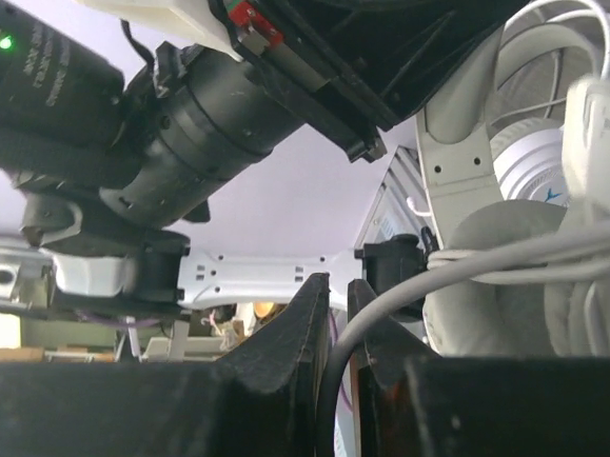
The spot at (489, 10) vs the spot at (65, 271): is the first one farther from the camera?
no
The spot at (298, 7) vs the spot at (91, 102): is the first one farther from the camera?
no
The spot at (516, 138) vs the spot at (145, 264): is the first one farther from the camera?
no
The spot at (145, 264) is how far from the spot at (298, 7)?
about 39.2 cm
Give the 3D distance separating the spot at (305, 133) and the spot at (516, 138).
about 40.8 cm
